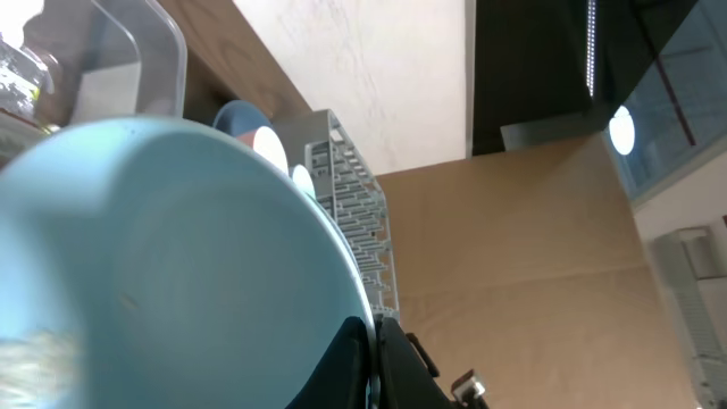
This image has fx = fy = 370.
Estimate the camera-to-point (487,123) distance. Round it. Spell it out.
Forty-three inches.
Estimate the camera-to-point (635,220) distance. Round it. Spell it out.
Forty inches.
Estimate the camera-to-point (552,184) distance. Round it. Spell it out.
Forty-three inches.
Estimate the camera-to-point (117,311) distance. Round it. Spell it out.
Five inches.
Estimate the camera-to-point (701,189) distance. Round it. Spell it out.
Seventy-nine inches.
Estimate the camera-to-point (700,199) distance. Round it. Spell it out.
Eighty-two inches.
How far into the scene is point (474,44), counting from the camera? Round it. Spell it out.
Twenty-nine inches.
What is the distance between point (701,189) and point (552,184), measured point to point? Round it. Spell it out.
Sixty-one inches.
